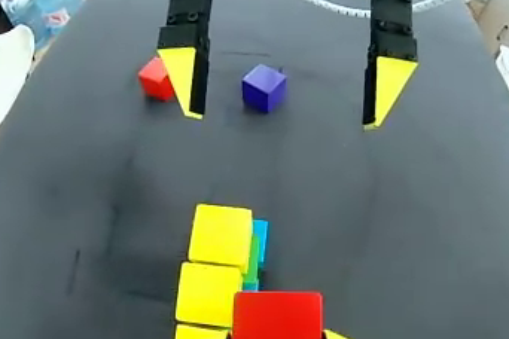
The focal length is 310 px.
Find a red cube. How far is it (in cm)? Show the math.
Pixel: (279, 324)
Endpoints: (232, 335), (322, 335)
Apparent size = 322 - 232 = 90 px
True size ≈ 3.2 cm
Distance from the camera = focal length × true size / apparent size = 310 × 3.2 / 90 = 11.0 cm
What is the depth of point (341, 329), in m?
0.23
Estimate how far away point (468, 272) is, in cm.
25.6
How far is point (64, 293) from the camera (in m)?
0.22
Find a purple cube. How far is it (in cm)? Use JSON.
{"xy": [265, 84], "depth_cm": 26.8}
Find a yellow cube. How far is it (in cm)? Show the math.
Pixel: (222, 231)
Endpoints: (190, 234), (251, 241)
Apparent size = √((251 - 190)² + (241 - 234)²) = 61 px
True size ≈ 3.2 cm
Distance from the camera = focal length × true size / apparent size = 310 × 3.2 / 61 = 16.3 cm
